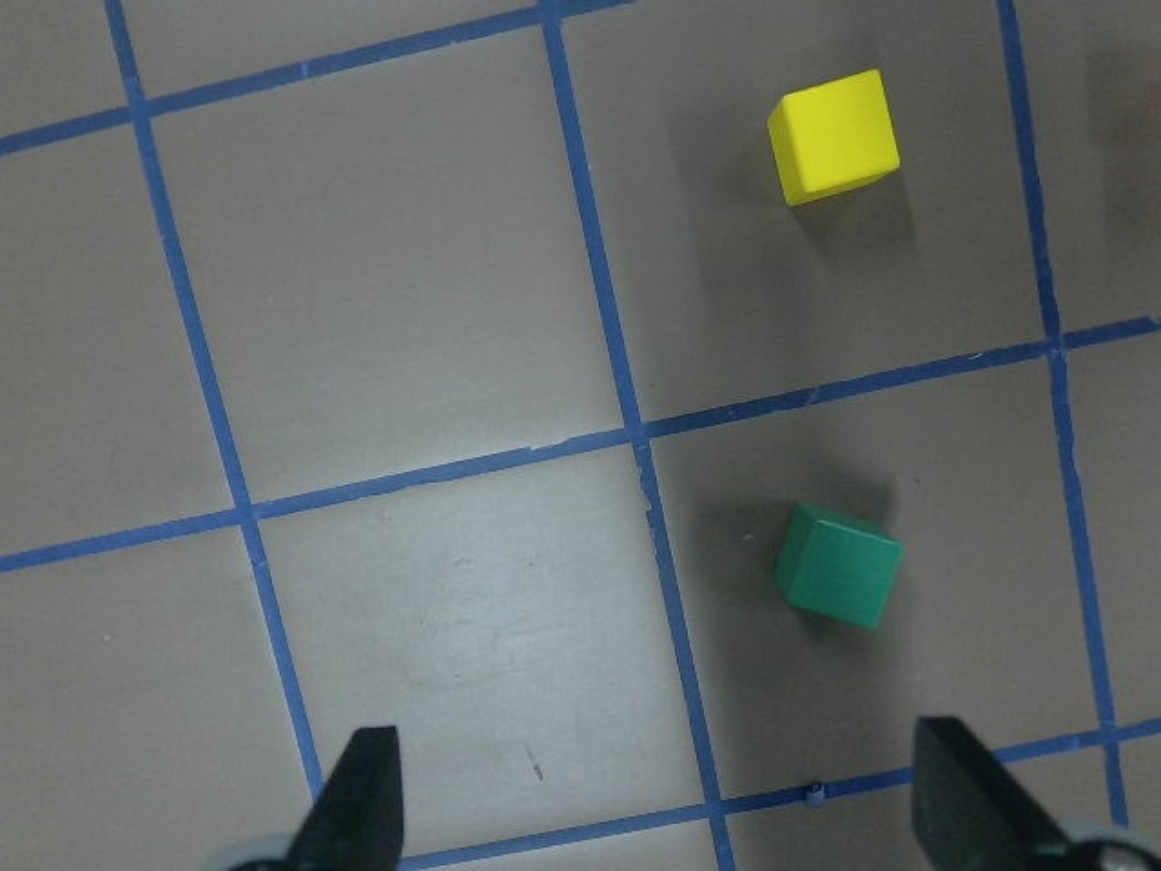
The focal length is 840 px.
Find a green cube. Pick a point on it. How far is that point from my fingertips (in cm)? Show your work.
Where the fingertips would meet: pixel (650, 739), depth ~ 16.0 cm
Green cube: pixel (840, 561), depth ~ 45.0 cm
Forward = object depth - fingertip depth = 45.0 - 16.0 = 29.0 cm
Right of the fingertips ~ 12.3 cm
Down from the fingertips ~ 1.0 cm
Distance = sqrt(forward**2 + right**2 + down**2) = sqrt(29.0**2 + 12.3**2 + 1.0**2) = 31.5 cm
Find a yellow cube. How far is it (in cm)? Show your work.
Position in the image: (831, 135)
Opposite edges: (774, 154), (889, 121)
Size in the image = sqrt((889 - 774)**2 + (154 - 121)**2) = 120 px
Actual size ~ 6.0 cm
Distance from the camera = focal length * actual size / size in the image = 840 * 6.0 / 120 = 42.0 cm
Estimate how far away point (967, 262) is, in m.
0.471
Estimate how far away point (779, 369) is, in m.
0.482
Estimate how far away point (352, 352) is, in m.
0.489
